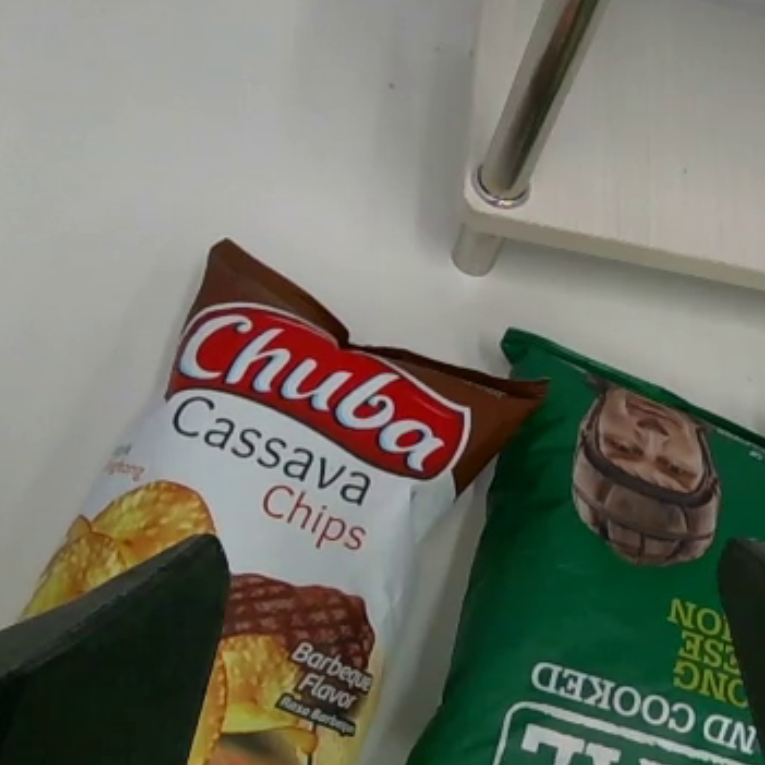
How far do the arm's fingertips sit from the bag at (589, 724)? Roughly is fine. The bag at (589, 724) is 21cm away.
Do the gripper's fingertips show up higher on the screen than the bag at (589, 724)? Yes.
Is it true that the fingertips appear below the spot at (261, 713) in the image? No.
